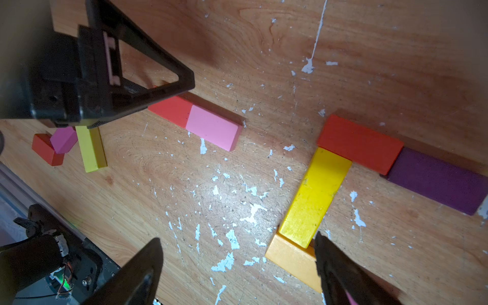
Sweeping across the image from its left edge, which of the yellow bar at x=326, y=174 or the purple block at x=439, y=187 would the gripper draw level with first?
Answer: the yellow bar
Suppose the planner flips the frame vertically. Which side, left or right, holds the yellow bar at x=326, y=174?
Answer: right
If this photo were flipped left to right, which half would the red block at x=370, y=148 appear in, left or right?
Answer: left
